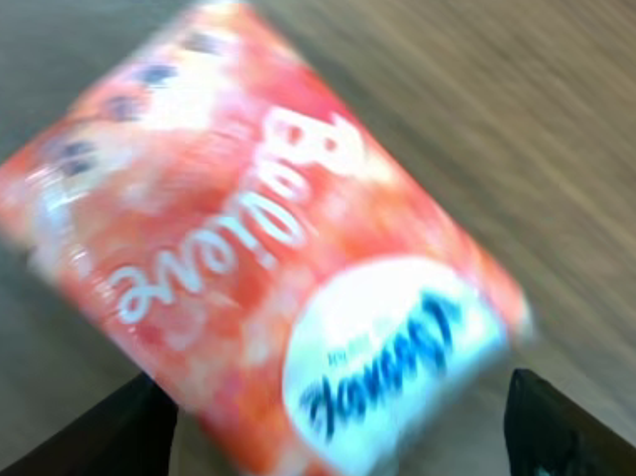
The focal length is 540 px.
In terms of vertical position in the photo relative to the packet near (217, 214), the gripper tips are further down.
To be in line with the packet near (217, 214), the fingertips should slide 1.7 centimeters left.
